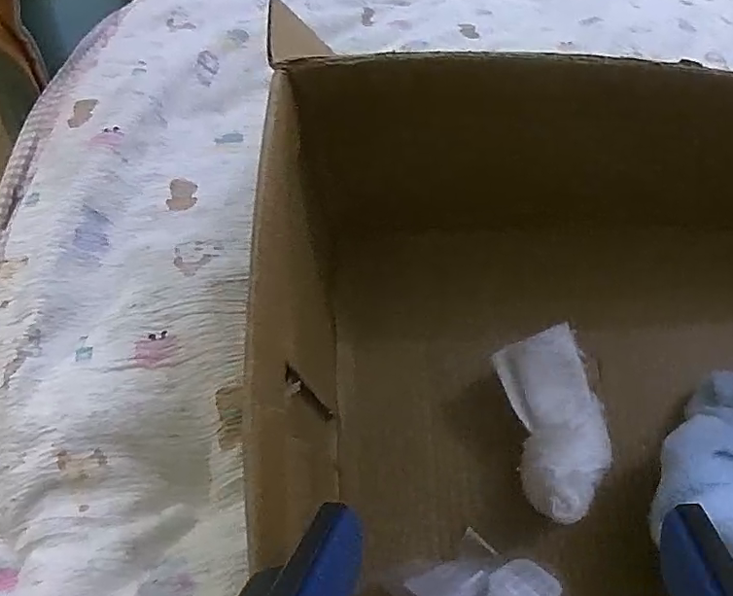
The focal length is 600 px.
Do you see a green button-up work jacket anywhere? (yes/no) No.
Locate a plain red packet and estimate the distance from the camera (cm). I can't tell, because I don't see any plain red packet.
